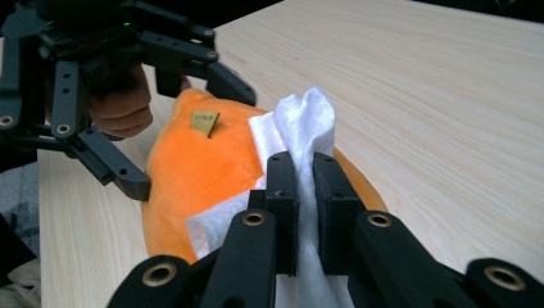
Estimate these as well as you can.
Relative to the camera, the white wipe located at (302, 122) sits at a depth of 12.4 cm.
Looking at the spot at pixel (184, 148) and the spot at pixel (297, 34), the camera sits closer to the spot at pixel (184, 148).
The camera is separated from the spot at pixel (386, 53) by 36.6 cm.
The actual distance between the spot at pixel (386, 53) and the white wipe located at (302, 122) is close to 30.4 cm.
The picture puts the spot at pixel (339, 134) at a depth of 27.3 cm.
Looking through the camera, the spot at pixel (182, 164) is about 12.0 cm away.
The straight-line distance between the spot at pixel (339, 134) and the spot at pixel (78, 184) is 26.6 cm.
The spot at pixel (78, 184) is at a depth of 28.0 cm.
